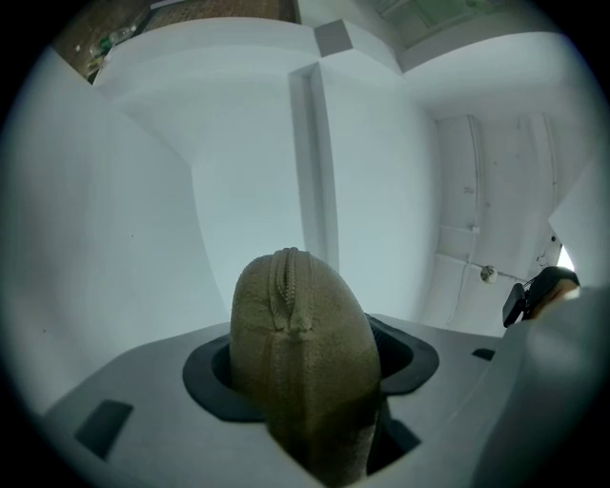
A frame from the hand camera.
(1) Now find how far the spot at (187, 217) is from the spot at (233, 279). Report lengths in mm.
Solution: about 439 mm
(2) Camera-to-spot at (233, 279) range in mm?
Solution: about 805 mm
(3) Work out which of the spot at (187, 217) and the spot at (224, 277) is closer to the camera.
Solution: the spot at (187, 217)
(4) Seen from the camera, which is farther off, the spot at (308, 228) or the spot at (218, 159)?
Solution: the spot at (308, 228)
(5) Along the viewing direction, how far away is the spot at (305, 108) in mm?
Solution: about 756 mm
